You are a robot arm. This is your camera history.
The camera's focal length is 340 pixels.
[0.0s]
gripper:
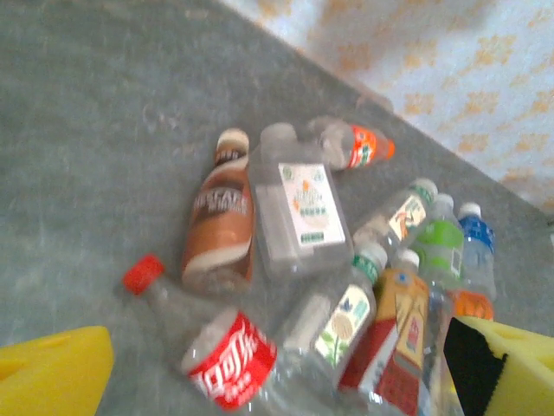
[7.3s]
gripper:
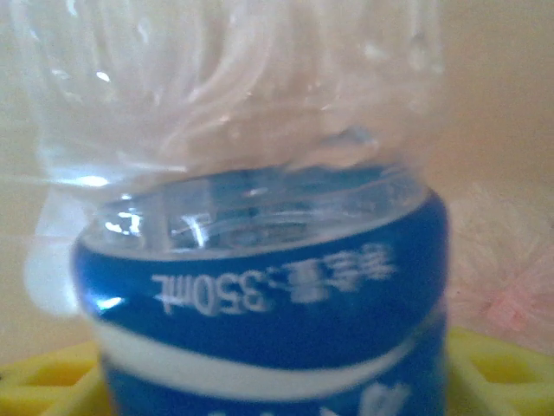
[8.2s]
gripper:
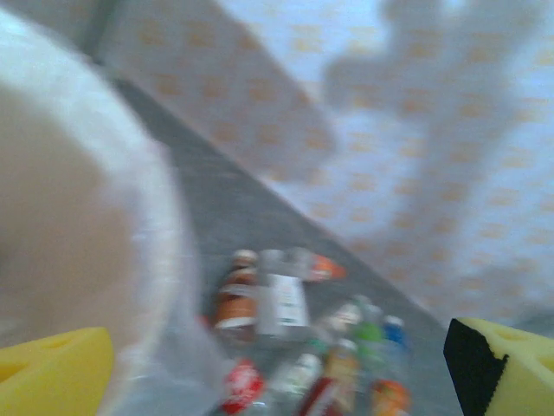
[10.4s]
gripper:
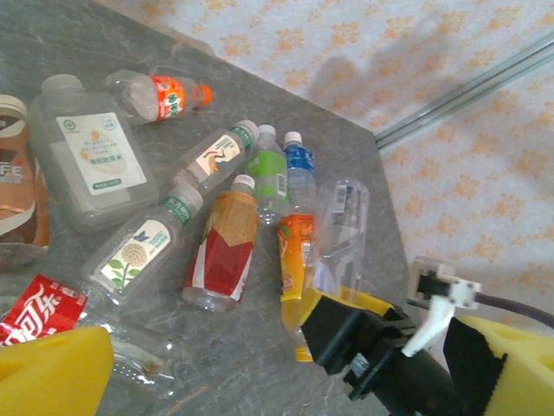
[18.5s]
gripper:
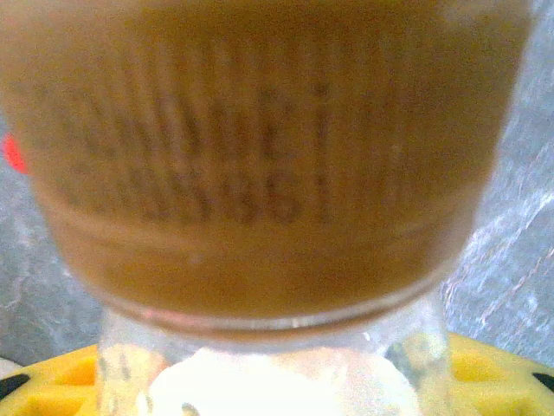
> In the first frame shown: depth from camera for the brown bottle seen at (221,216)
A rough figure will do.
0.28 meters.
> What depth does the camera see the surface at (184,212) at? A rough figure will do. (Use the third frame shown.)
0.59 meters.
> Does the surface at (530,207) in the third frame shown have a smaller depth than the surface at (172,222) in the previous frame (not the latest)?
No.
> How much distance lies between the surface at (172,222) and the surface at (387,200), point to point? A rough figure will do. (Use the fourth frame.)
0.59 meters.
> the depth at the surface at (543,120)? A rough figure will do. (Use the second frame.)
0.26 meters.
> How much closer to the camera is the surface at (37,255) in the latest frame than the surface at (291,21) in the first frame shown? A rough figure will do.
0.22 meters.
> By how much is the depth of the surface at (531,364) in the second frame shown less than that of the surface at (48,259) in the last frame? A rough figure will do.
0.19 meters.
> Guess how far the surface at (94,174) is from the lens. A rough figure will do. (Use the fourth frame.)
0.34 meters.
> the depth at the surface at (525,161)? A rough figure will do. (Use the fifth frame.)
0.20 meters.
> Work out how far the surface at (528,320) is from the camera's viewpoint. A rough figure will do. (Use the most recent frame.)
0.22 meters.
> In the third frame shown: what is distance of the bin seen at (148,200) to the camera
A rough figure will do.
0.20 meters.
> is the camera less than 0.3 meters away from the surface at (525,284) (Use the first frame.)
No.
